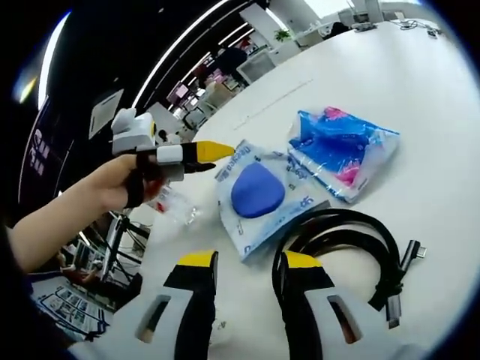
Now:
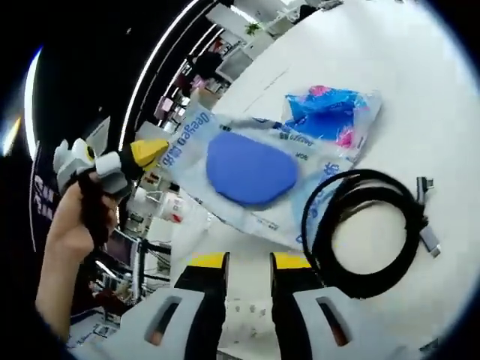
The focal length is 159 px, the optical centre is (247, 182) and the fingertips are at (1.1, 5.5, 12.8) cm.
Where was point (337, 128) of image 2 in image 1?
[342, 160]
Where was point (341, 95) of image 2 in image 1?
[357, 126]
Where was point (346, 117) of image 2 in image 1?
[356, 151]
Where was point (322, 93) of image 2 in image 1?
[337, 117]
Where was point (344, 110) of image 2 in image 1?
[356, 143]
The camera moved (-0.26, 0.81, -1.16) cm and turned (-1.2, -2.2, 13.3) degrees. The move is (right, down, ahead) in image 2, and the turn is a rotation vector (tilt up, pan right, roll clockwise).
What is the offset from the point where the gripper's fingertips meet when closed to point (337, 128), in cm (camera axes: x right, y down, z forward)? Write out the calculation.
In image 1: (342, 160)
Lens distortion: too large to triangulate
Depth by eye: about 15.6 cm
Right of the camera: about 10.5 cm
Down from the camera: about -6.3 cm
From the fingertips = (right, down, depth) - fingertips = (10.5, -6.3, 15.6) - (1.1, 5.5, 12.8) = (9.4, -11.8, 2.8) cm
Between the fingers? no
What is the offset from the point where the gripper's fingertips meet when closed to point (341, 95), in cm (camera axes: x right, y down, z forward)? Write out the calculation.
In image 1: (357, 126)
Lens distortion: too large to triangulate
Depth by eye: about 15.1 cm
Right of the camera: about 11.8 cm
Down from the camera: about -11.0 cm
From the fingertips = (right, down, depth) - fingertips = (11.8, -11.0, 15.1) - (1.1, 5.5, 12.8) = (10.7, -16.5, 2.3) cm
Between the fingers? no
